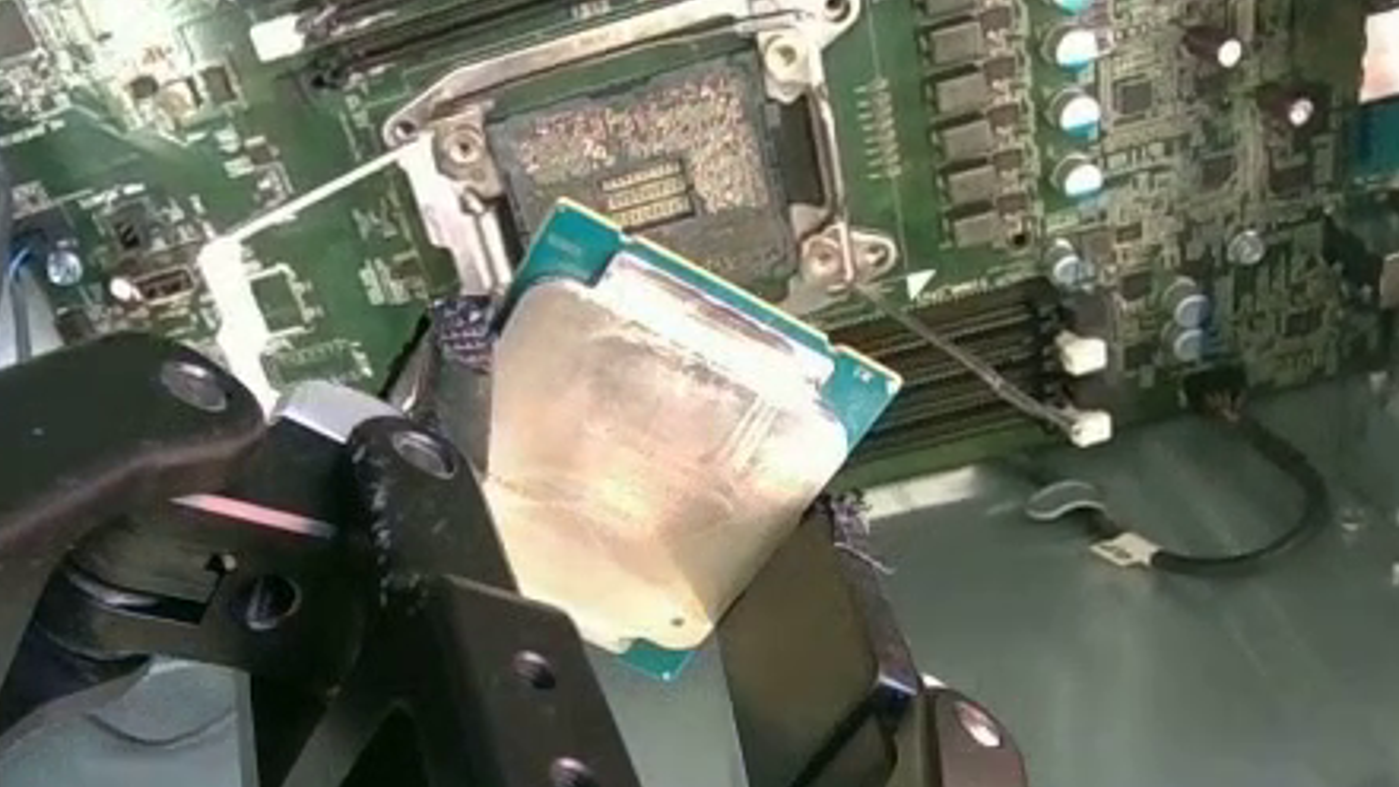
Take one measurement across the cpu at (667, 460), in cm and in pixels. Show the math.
Physical span ~ 4.0 cm
Edge pixels: (488, 351), (786, 533)
Span in pixels = sqrt((786 - 488)**2 + (533 - 351)**2) = 349 px
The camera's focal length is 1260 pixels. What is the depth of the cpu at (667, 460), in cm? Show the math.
Distance from the camera = focal length * physical span / span in pixels = 1260 * 4.0 / 349 = 14.4 cm
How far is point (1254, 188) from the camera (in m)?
0.276
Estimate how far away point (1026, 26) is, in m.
0.257
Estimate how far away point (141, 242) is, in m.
0.288
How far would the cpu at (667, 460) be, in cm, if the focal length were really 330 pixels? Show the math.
Distance from the camera = focal length * physical span / span in pixels = 330 * 4.0 / 349 = 3.8 cm
